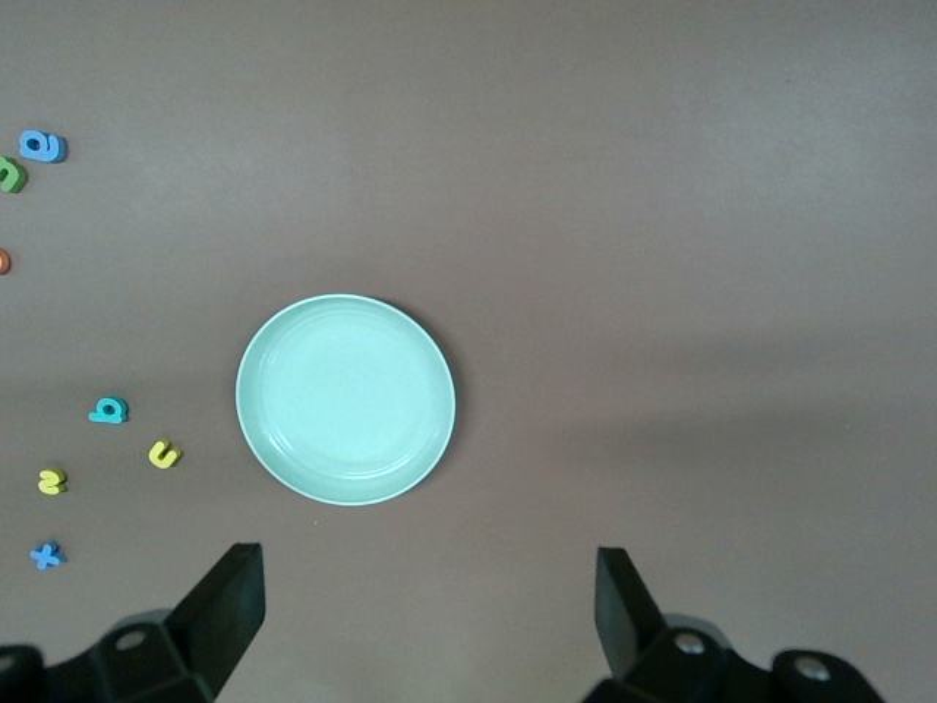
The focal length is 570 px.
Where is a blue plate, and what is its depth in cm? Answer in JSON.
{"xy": [346, 391], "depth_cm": 52.9}
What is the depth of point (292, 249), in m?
0.51
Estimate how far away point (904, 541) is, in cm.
55.1
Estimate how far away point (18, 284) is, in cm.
52.0
